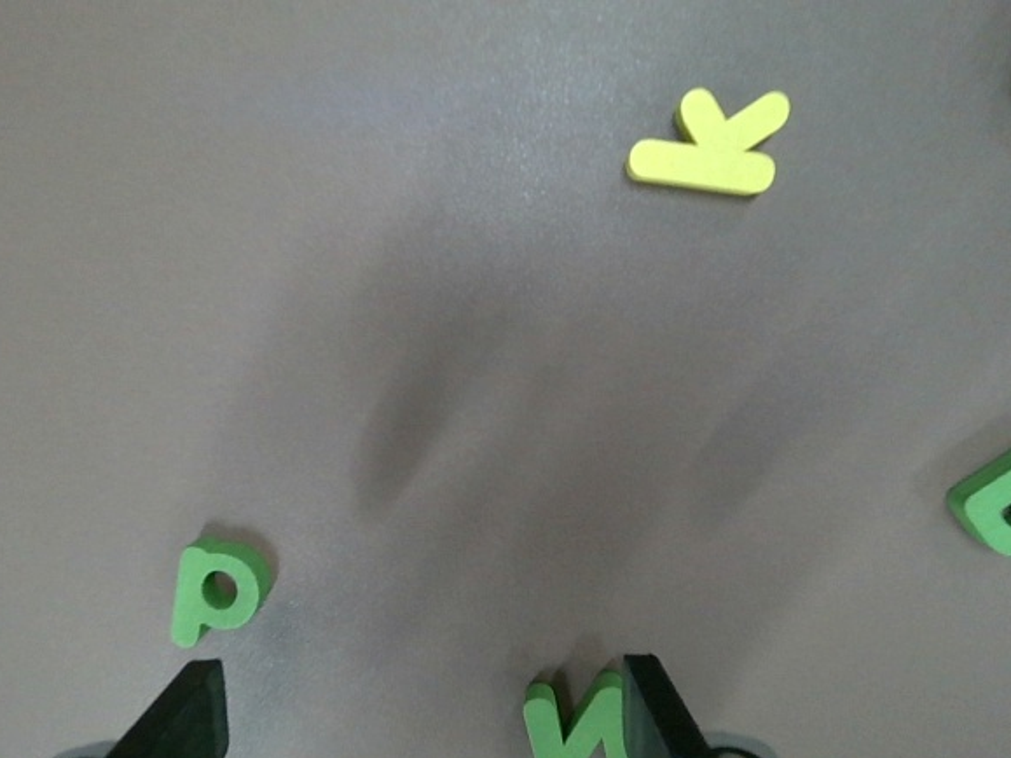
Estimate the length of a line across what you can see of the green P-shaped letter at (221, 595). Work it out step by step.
Physical span ≈ 2.4 cm
Edge pixels: (178, 589), (260, 602)
Apparent span = sqrt((260 - 178)^2 + (602 - 589)^2) = 83 px
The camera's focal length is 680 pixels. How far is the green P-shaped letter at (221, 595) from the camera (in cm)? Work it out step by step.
Depth = focal length * physical span / apparent span = 680 * 2.4 / 83 = 19.7 cm
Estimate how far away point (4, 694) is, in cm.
21.2
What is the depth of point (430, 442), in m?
0.183
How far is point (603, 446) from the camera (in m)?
0.180
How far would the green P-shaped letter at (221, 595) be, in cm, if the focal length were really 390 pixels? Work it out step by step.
Depth = focal length * physical span / apparent span = 390 * 2.4 / 83 = 11.3 cm
